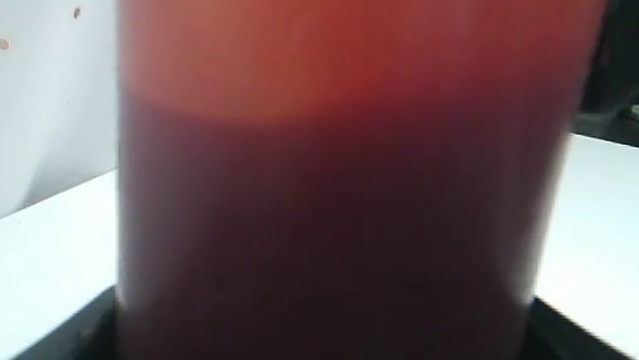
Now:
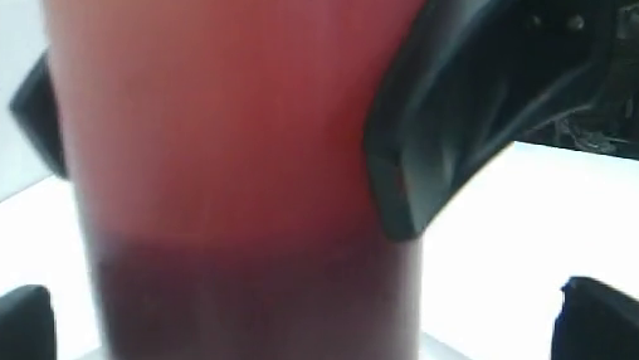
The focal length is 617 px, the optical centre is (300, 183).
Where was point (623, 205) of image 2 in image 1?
out of view
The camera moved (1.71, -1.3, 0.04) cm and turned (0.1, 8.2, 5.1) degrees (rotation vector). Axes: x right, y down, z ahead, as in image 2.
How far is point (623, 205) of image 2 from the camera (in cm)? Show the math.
In image 1: out of view, so can't triangulate
Estimated depth ≈ 53.5 cm
